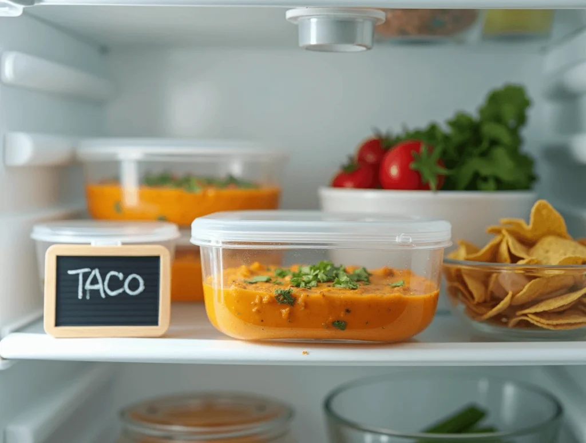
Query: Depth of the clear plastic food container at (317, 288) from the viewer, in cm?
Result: Somewhere near 72.6 centimeters.
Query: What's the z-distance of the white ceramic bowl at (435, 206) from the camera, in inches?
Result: The camera is 33.0 inches from the white ceramic bowl at (435, 206).
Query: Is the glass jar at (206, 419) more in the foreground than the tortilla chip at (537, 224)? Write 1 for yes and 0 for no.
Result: 0
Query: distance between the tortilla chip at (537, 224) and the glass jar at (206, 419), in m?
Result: Somewhere around 0.331 meters.
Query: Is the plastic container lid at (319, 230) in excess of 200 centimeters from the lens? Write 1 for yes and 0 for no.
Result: 0
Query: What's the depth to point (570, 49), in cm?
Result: That's 90.6 centimeters.
